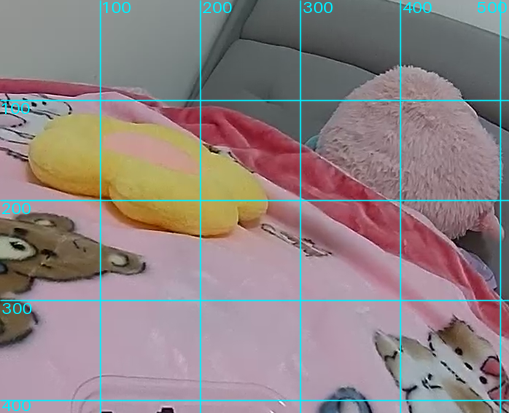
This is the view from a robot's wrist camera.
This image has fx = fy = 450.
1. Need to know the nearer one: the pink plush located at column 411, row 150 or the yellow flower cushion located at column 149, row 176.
yellow flower cushion
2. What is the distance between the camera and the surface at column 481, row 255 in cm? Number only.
83.4
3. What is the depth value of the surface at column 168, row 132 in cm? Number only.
69.0
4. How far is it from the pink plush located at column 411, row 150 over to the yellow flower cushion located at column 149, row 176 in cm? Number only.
59.2
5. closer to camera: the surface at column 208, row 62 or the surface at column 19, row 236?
surface at column 19, row 236
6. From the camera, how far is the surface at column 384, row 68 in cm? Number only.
113.6
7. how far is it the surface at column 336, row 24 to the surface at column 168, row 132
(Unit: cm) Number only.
81.5
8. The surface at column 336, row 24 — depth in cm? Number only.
125.7
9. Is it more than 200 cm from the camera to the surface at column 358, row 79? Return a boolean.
false
